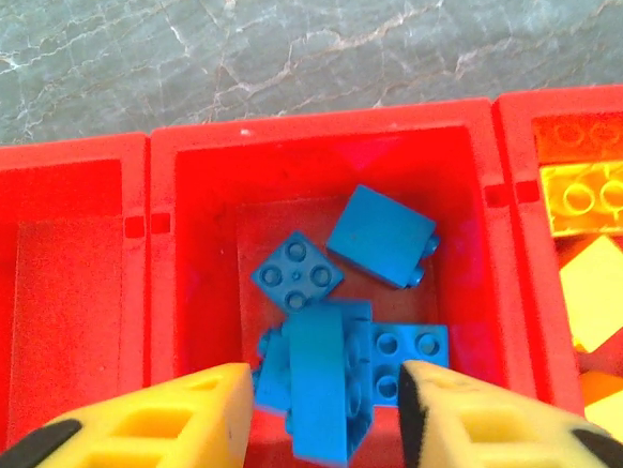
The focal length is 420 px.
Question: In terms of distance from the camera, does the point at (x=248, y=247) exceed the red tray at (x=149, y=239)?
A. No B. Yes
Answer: B

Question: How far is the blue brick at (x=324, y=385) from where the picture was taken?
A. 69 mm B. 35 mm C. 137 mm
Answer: C

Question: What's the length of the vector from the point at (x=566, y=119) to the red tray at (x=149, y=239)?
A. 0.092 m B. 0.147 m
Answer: B

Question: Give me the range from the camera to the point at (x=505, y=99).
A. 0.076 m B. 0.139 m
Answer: B

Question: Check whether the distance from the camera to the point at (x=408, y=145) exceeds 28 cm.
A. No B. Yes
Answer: A

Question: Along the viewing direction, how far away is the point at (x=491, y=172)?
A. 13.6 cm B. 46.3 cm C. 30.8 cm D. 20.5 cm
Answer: A

